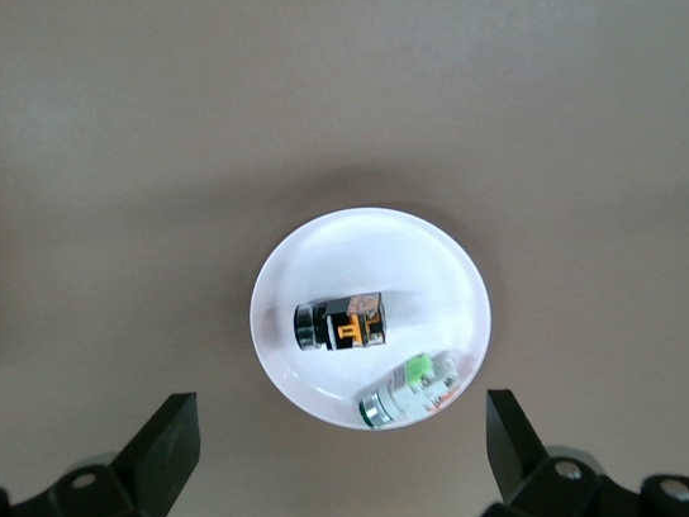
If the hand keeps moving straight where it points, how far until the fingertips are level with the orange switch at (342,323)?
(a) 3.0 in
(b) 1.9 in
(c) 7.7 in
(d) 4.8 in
c

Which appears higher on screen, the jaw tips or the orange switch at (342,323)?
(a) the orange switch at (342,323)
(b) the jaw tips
a

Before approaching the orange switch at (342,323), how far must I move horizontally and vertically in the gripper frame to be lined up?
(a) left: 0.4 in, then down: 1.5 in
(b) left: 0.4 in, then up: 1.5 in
a

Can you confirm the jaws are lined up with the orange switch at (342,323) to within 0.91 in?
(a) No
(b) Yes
a

